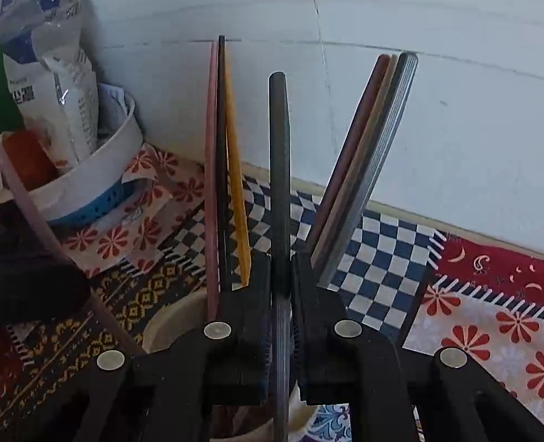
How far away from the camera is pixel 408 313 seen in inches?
9.48

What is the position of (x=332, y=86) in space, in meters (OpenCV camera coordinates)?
(0.041, -0.090, 0.214)

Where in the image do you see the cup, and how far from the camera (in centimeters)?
(166,326), 17.4 centimeters

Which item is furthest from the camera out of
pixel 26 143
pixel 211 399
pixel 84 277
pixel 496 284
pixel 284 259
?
pixel 26 143

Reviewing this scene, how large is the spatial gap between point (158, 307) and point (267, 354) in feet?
0.782

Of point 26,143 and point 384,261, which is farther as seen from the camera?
point 26,143

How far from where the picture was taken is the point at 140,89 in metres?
0.355

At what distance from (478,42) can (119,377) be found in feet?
0.661

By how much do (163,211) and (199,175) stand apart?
0.058 m

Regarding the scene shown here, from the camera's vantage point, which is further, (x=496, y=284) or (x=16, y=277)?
(x=496, y=284)

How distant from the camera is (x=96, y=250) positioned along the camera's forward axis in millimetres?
325

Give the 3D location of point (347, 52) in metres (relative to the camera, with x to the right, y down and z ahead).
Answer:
(0.047, -0.103, 0.188)

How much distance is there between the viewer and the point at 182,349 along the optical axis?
75 mm

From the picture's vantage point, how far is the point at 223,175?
6.25 inches

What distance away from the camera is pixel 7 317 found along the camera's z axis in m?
0.074

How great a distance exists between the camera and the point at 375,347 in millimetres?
75

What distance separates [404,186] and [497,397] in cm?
20.0

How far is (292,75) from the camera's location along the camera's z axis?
0.226 metres
